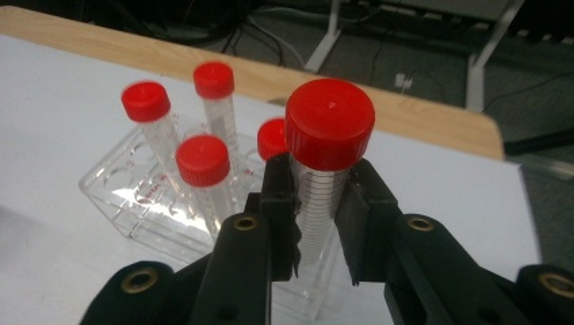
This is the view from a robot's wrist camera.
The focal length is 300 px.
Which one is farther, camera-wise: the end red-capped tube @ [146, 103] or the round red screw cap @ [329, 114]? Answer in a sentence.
The end red-capped tube is farther.
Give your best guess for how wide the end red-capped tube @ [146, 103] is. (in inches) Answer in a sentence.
I'd put it at 0.8in.
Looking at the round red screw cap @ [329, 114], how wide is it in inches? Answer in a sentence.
My estimate is 0.7in.
